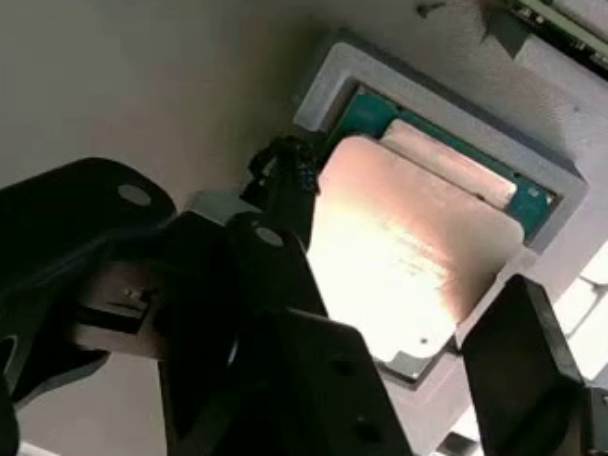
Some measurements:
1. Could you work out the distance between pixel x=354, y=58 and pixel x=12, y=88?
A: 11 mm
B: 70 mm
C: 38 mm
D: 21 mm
B
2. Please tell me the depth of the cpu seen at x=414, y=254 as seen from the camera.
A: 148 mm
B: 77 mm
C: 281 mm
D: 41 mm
A
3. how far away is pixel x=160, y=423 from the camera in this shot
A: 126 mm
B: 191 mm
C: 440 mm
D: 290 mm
B
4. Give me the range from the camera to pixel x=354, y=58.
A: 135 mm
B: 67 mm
A
